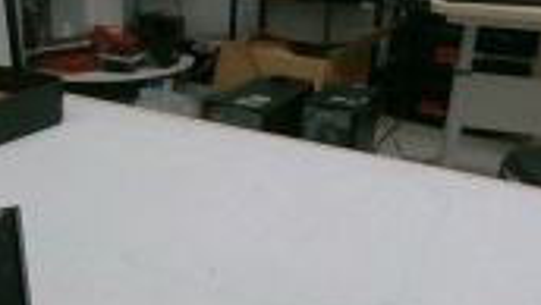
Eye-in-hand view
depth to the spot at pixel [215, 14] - 3.62 m
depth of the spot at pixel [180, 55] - 3.47 m
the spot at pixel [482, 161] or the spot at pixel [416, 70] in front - the spot at pixel [482, 161]
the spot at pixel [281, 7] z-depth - 3.56 m
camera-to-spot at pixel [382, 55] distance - 3.09 m
